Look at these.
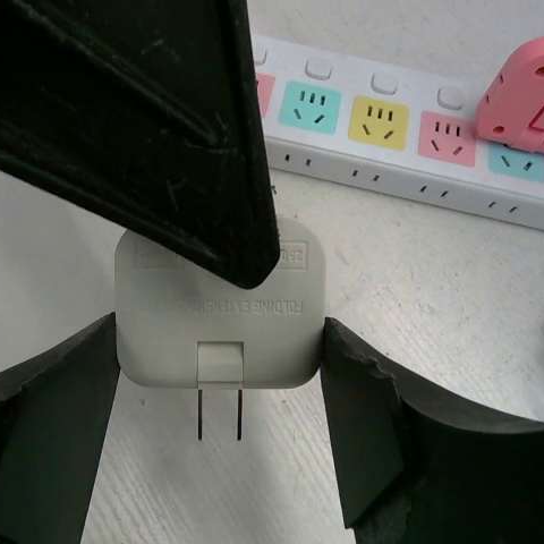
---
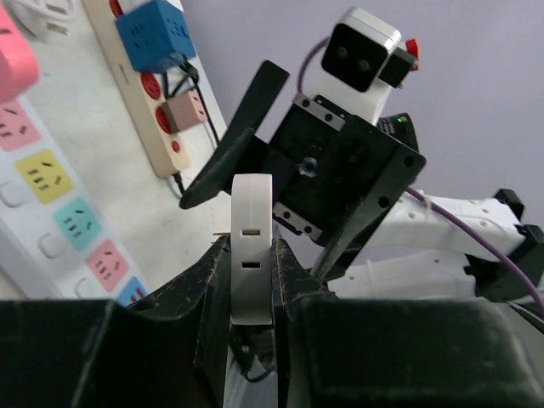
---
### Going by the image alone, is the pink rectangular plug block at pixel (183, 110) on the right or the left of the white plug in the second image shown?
Right

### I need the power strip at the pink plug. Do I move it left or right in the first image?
Right

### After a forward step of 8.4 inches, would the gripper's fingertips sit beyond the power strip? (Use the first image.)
Yes

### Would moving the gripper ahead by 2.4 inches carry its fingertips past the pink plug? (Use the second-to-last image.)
No

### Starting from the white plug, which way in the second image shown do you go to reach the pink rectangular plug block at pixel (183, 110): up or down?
Down

